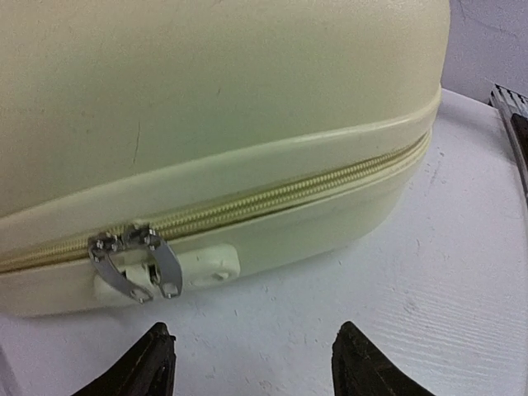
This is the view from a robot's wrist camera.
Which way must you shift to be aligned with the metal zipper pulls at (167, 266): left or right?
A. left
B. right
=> A.
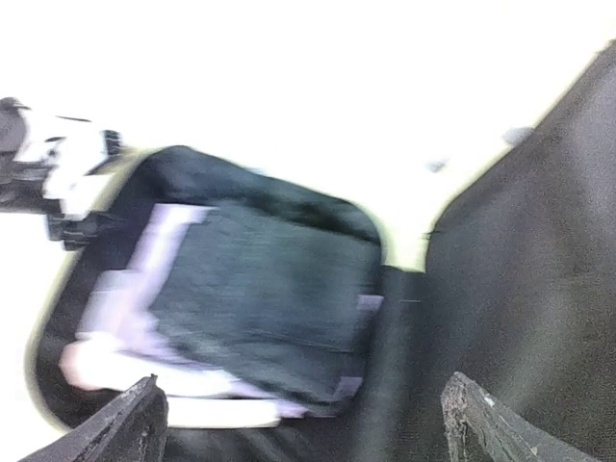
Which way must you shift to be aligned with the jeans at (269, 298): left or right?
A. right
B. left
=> B.
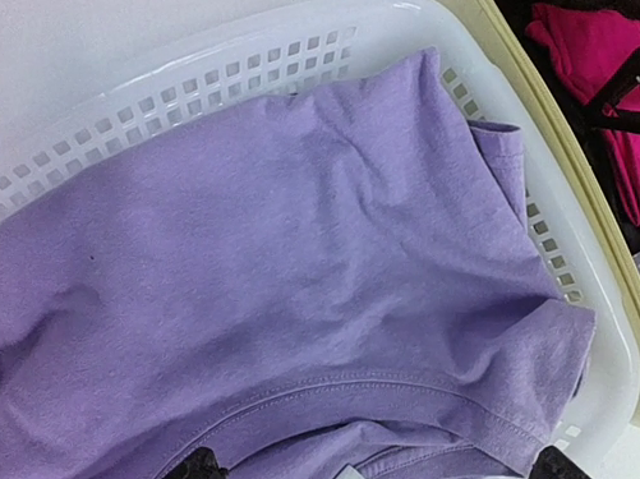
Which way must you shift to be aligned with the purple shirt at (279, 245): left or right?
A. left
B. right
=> A.
